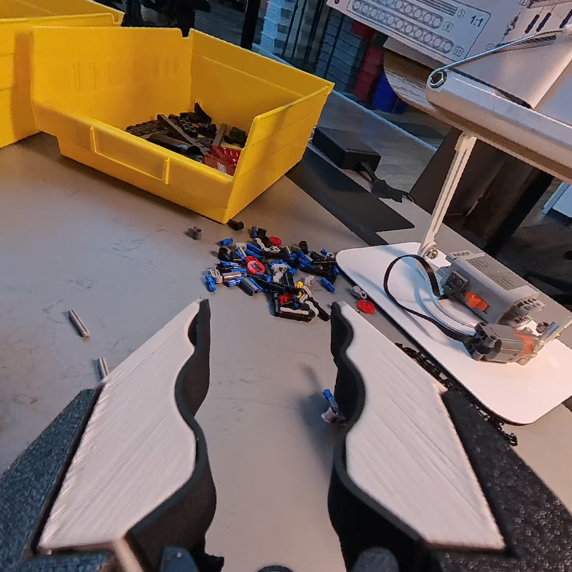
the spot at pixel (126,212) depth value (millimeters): 367
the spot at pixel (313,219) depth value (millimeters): 465
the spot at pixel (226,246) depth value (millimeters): 365
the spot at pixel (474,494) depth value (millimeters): 66
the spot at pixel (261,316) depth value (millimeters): 299
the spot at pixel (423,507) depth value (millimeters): 63
